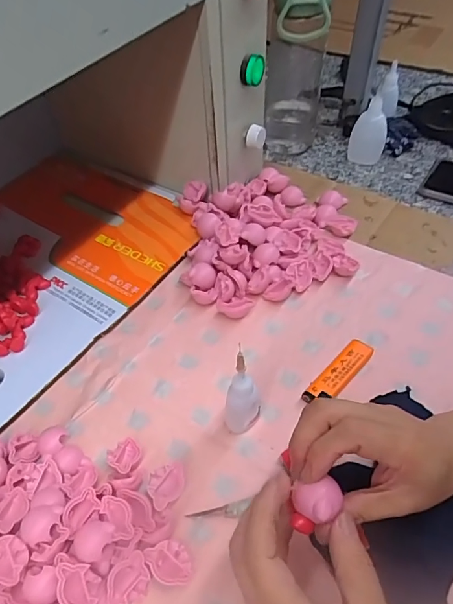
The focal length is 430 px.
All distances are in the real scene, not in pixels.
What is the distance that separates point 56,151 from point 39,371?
1.172ft

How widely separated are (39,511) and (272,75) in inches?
29.99

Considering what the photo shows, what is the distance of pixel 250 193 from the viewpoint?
55.6 cm

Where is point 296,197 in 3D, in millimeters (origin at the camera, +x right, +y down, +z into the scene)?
(85, -126, 567)

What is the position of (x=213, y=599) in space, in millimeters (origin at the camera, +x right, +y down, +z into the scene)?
(-9, 206, 272)

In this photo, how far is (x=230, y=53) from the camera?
465mm

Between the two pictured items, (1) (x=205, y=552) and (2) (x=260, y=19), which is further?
(2) (x=260, y=19)

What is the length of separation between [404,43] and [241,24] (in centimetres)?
49.5

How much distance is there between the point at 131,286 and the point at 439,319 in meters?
0.314

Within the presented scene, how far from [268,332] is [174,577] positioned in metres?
0.242

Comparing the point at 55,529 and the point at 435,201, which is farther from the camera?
the point at 435,201

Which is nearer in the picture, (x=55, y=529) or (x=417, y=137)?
(x=55, y=529)

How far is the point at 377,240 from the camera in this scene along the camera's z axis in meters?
0.518

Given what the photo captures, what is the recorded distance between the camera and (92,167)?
0.627 m

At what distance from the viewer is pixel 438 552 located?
29.3cm

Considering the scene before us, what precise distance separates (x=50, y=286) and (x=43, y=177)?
192mm

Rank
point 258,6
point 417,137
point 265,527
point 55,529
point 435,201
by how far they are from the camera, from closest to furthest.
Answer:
point 265,527
point 55,529
point 258,6
point 435,201
point 417,137

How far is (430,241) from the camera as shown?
1.678ft

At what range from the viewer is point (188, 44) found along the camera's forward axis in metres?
0.436

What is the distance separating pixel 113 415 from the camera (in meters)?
0.375

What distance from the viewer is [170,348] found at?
1.370ft

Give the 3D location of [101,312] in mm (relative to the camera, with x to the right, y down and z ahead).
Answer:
(-130, 13, 438)

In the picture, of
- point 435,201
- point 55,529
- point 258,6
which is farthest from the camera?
point 435,201
